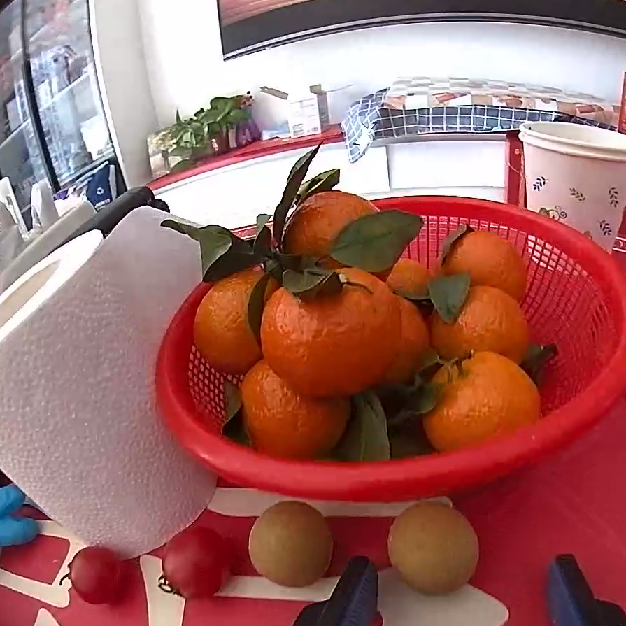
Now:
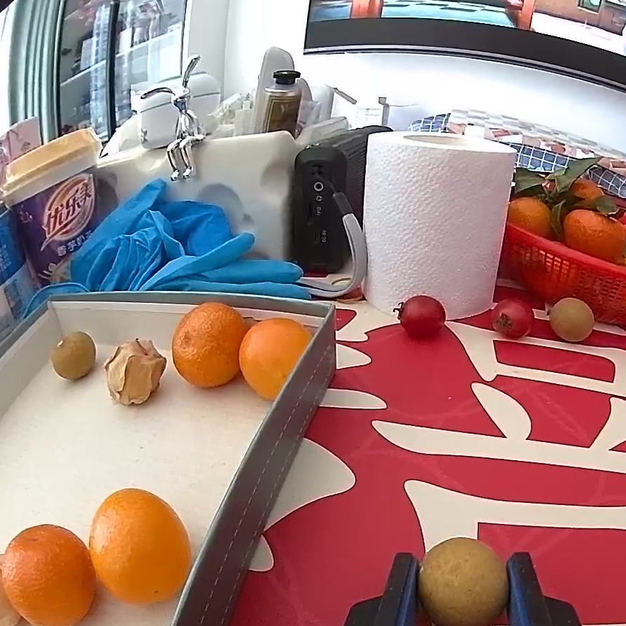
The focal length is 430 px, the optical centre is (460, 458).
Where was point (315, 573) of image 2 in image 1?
out of view
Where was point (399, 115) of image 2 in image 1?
[339, 99]
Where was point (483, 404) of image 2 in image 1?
out of view
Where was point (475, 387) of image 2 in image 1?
out of view
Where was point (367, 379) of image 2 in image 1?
out of view
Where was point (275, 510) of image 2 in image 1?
out of view
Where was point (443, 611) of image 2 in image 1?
out of view
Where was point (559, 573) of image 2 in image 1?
out of view
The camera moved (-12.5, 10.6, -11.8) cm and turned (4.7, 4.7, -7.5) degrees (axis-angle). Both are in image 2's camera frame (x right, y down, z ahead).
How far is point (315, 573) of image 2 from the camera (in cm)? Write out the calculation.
Same point in image 1: out of view, so can't triangulate
Estimated depth ≈ 12.8 cm
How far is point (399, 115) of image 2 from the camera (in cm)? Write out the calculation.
Same point in image 1: (339, 99)
Lens distortion: too large to triangulate
Estimated depth ≈ 131.8 cm
